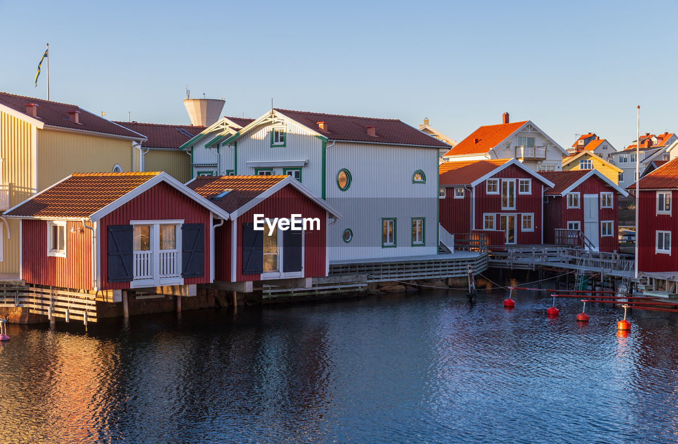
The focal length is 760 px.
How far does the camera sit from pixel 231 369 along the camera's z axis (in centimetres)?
2489

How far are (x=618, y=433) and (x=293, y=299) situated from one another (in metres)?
21.8

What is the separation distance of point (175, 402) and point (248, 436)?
11.2 feet

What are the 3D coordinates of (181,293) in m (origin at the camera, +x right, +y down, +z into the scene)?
(-6.15, 2.81, 29.61)

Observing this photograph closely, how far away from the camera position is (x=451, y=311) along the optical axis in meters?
36.4

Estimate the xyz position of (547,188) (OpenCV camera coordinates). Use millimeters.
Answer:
(15267, -2457, 55281)

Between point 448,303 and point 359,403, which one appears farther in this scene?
point 448,303

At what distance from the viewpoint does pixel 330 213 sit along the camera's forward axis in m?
34.1

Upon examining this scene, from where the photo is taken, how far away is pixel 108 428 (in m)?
19.1

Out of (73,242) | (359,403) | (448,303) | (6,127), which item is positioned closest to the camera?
(359,403)

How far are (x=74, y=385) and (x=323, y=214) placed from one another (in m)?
14.4

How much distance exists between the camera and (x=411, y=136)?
44.7 meters

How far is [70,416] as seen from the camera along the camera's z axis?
19.8 meters

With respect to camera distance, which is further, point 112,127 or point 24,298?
point 112,127

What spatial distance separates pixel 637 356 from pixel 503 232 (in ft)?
88.2

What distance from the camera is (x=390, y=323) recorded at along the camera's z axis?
33031mm

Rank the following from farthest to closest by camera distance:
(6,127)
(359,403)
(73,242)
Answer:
(6,127) > (73,242) > (359,403)

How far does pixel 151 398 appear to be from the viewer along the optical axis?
21.5 metres

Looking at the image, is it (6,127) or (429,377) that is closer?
(429,377)

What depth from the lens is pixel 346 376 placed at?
24266 millimetres

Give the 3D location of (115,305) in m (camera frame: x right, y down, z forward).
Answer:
(-9.58, 3.58, 32.47)

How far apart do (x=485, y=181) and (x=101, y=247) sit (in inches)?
1275

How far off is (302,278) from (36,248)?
10930 mm
